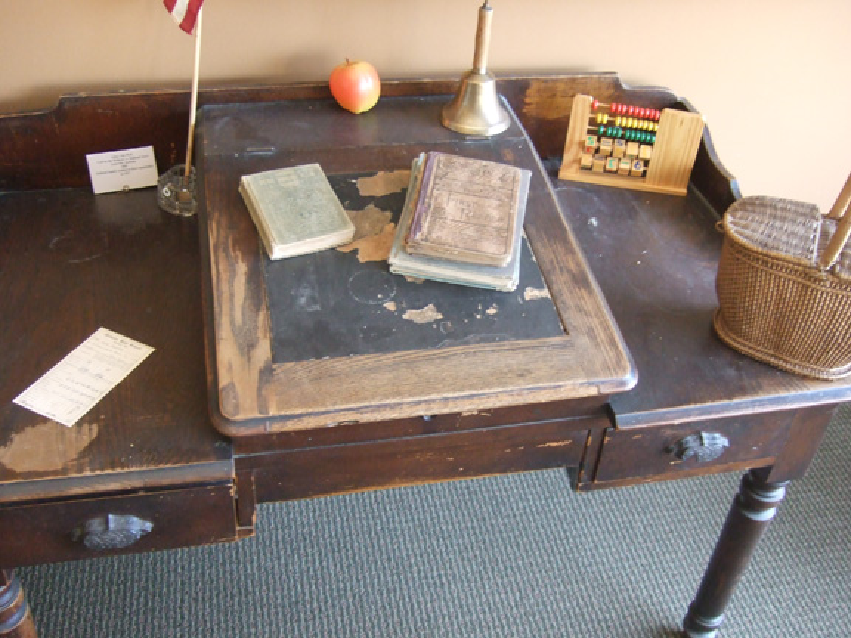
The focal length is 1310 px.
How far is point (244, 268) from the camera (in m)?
1.747
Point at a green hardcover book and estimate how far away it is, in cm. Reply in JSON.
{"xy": [296, 210], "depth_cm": 179.9}
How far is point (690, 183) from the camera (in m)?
2.134
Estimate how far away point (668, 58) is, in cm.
218.8
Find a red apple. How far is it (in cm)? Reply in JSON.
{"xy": [355, 86], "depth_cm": 198.8}
